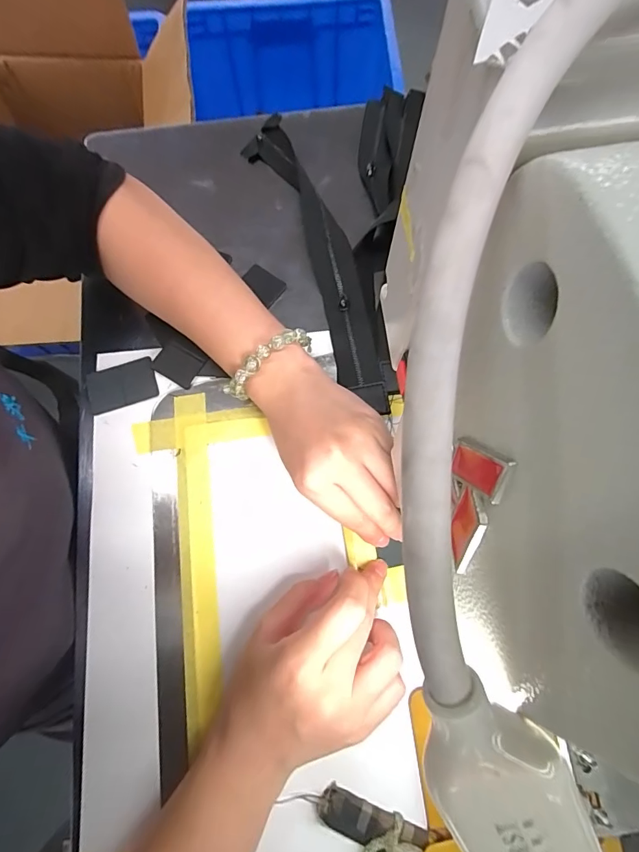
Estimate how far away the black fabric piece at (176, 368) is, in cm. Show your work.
Edge pixels: (161, 350), (198, 374)
Actual span ≈ 3.5 cm
Span in the image = √((198 − 161)² + (374 − 350)²) = 44 px
Focal length ≈ 410 px
Distance = focal length × actual span ÷ span in the image = 410 × 3.5 ÷ 44 = 32.6 cm
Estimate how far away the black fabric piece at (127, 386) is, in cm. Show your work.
Edge pixels: (87, 395), (155, 375)
Actual span ≈ 5.5 cm
Span in the image = √((155 − 87)² + (395 − 375)²) = 71 px
Distance = focal length × actual span ÷ span in the image = 410 × 5.5 ÷ 71 = 31.8 cm
